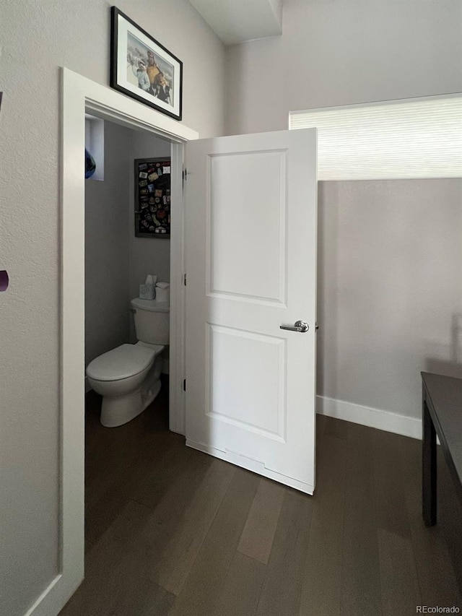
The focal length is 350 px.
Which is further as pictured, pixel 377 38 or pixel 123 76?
pixel 377 38

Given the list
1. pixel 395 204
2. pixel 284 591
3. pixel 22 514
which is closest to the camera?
pixel 22 514

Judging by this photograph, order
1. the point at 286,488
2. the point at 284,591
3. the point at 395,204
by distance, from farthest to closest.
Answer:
the point at 395,204, the point at 286,488, the point at 284,591

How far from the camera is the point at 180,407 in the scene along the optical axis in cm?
234

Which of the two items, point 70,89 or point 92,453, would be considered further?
point 92,453

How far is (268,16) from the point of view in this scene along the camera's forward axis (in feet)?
6.99

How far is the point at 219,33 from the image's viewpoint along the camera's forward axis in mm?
2301

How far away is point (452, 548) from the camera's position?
58.6 inches

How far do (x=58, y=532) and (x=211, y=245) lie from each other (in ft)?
4.84

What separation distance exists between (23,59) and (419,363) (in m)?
2.46

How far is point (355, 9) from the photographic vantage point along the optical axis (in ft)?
6.97

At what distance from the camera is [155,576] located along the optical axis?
1372 mm

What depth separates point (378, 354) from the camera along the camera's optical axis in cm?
238

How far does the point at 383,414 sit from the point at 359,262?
105 centimetres

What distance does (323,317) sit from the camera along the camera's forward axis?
2.52m

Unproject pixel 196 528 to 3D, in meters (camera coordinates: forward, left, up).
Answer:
(1.60, 0.16, -1.01)

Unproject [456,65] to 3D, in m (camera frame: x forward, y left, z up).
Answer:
(1.96, -1.26, 1.35)

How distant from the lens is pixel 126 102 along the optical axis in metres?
1.48

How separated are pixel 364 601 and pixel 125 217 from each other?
3.00m

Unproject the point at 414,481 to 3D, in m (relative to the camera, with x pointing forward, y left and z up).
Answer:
(1.92, -1.00, -0.94)

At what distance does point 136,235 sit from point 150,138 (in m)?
0.84

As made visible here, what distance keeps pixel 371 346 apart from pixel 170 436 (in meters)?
1.48

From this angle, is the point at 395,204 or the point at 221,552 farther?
the point at 395,204
